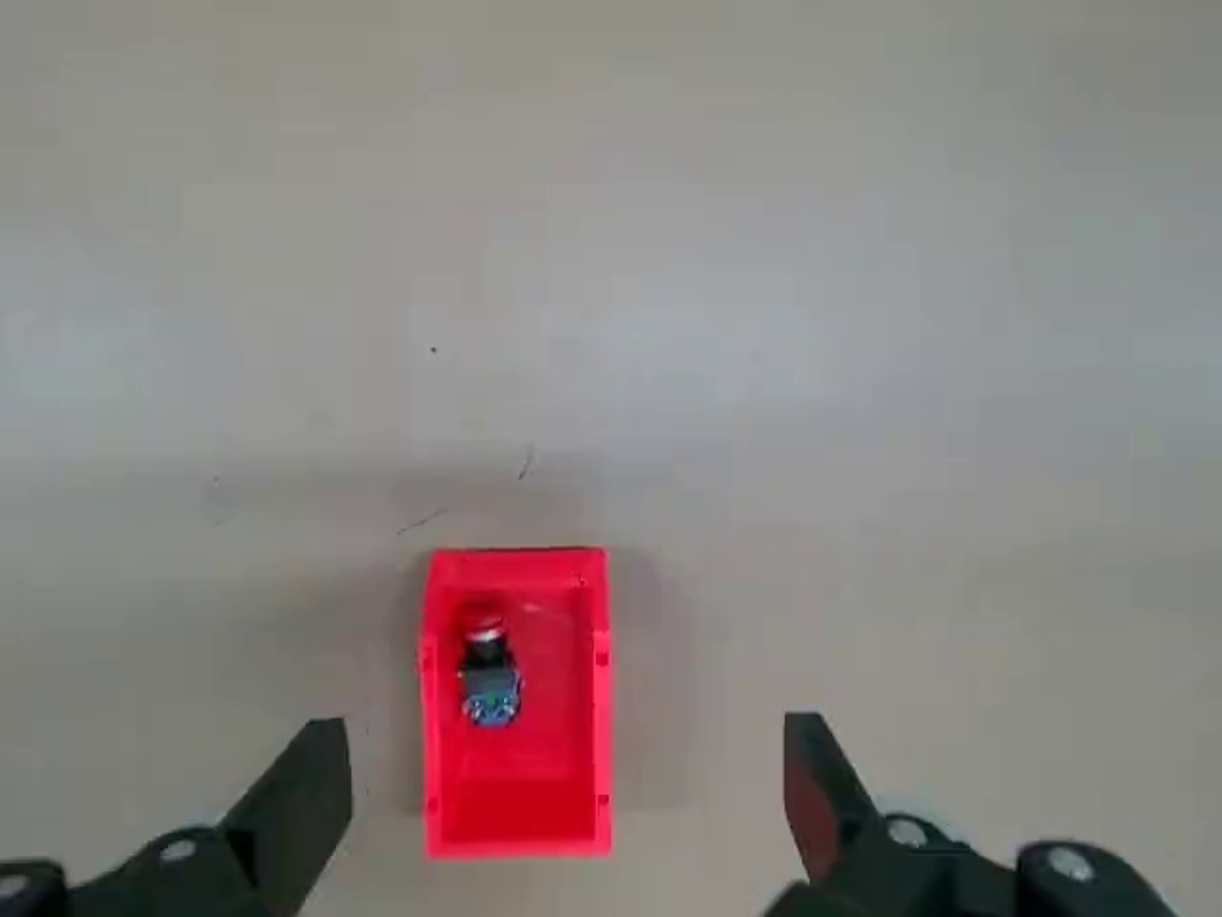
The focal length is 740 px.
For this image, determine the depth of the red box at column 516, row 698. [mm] about 487 mm
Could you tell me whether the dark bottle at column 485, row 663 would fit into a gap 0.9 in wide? nope
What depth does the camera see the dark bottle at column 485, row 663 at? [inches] about 18.8 in
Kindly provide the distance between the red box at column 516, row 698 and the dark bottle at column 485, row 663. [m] about 0.033 m
